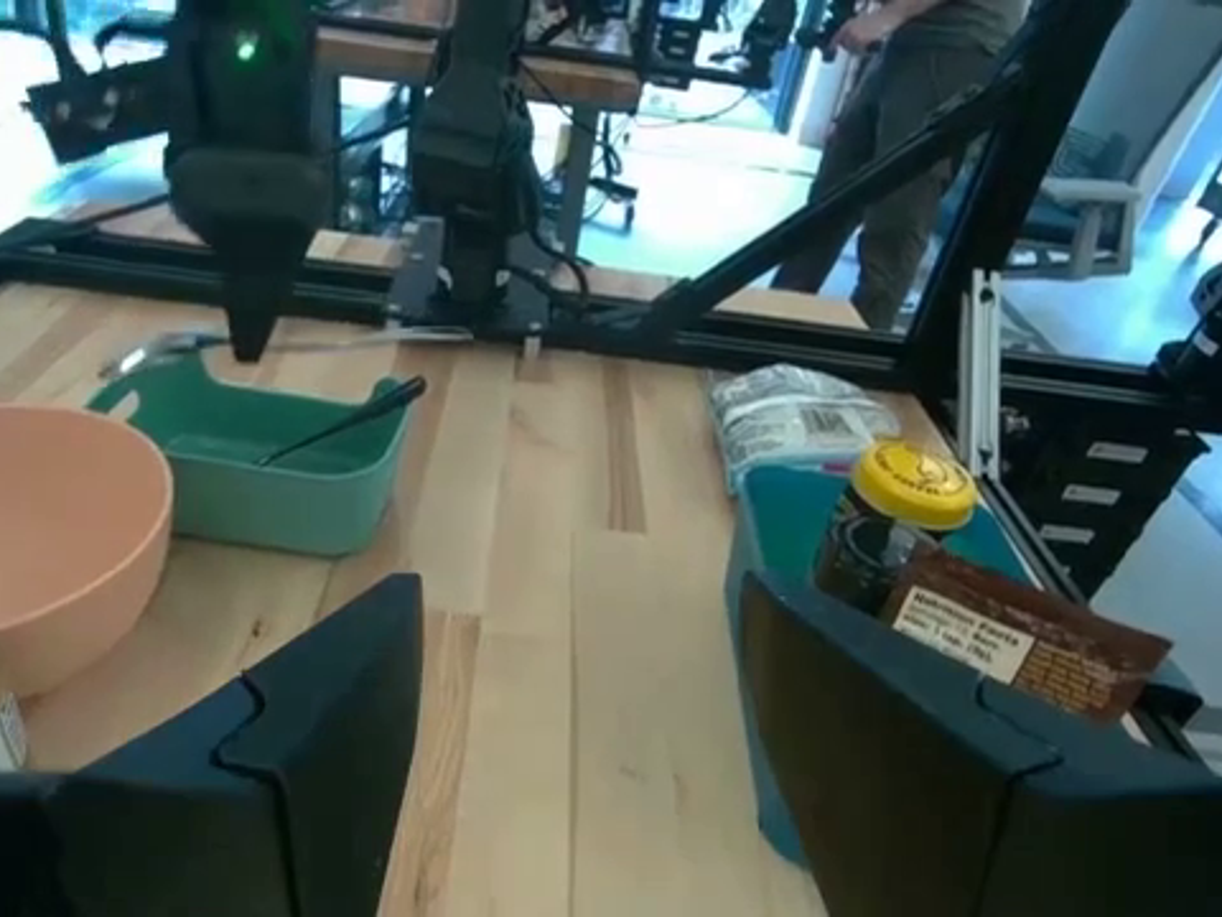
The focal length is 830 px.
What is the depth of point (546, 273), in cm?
66.5
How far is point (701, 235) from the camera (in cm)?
315.8
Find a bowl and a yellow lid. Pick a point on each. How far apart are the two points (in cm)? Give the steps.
Bowl: at (8, 497), depth: about 37.9 cm
Yellow lid: at (917, 487), depth: about 33.5 cm
Gap in the image plane: about 39.9 cm
Depth gap = 37.9 - 33.5 = 4.4 cm
Straight-line distance = sqrt(gap in the image plane^2 + depth gap^2) = sqrt(39.9^2 + 4.4^2) = 40.1 cm
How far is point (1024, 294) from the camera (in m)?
2.97
